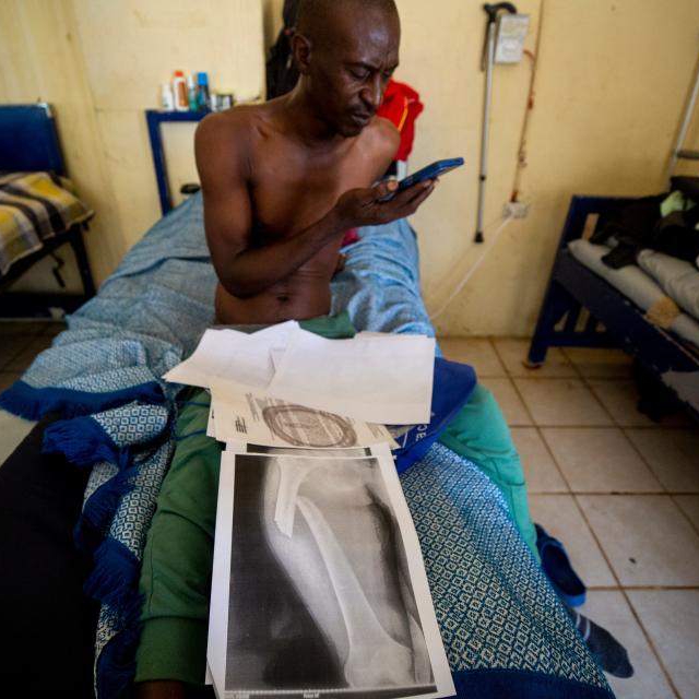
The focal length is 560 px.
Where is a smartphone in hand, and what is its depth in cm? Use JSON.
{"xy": [425, 175], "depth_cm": 79.7}
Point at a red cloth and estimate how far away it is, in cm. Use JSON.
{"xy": [401, 114], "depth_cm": 162.6}
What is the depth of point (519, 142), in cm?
189.0
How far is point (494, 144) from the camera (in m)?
1.90
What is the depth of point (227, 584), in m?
0.60
